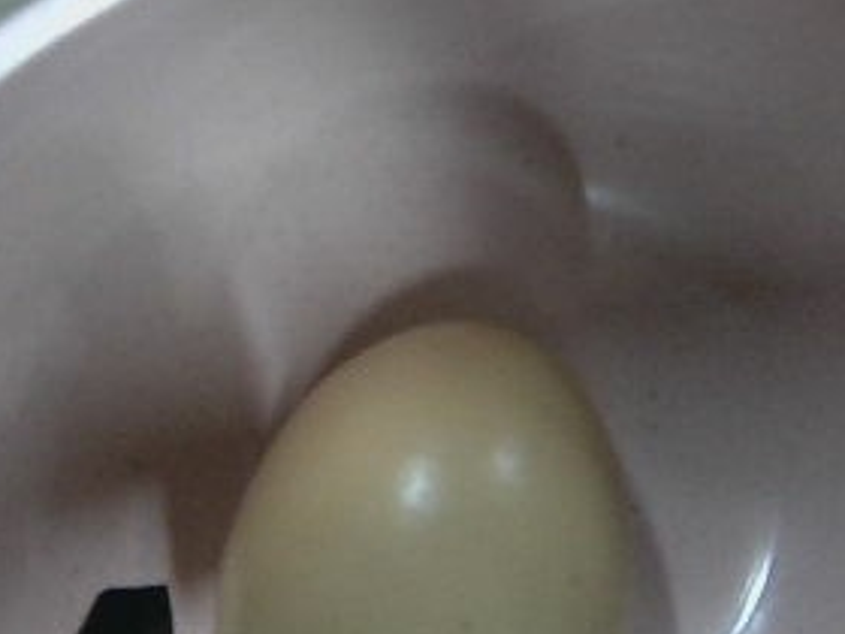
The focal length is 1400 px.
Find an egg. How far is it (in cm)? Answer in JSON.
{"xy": [420, 596], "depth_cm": 14.3}
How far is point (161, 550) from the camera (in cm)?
15.9
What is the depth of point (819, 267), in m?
0.16
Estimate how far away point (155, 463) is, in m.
0.16
